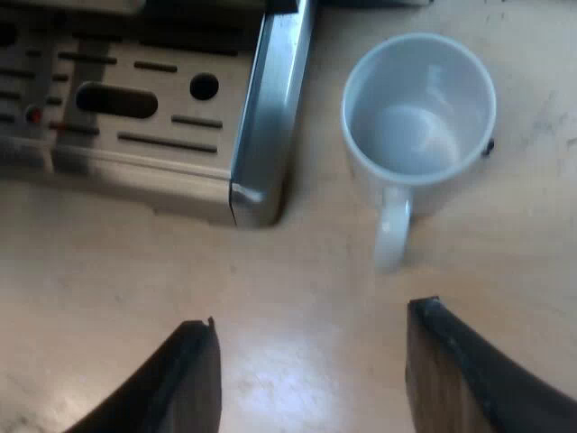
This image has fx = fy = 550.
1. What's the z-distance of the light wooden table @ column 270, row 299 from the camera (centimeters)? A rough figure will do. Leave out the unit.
38
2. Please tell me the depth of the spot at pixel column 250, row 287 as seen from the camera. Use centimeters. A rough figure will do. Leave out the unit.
38
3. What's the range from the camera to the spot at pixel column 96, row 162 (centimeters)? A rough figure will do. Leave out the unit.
35
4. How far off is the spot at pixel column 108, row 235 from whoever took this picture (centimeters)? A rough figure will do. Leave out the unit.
40
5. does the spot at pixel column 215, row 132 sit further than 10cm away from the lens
yes
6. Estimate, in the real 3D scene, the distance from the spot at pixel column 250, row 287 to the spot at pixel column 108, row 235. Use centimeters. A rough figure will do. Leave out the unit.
11
